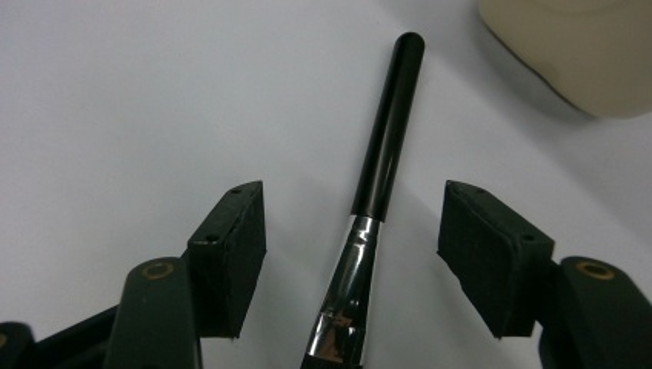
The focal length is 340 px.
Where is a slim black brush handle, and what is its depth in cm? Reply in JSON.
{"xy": [374, 185], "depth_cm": 11.4}
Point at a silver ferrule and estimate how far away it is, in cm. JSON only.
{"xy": [335, 342], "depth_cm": 10.2}
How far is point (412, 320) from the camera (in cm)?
11.1
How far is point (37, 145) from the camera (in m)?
0.124
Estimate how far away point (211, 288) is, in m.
0.066
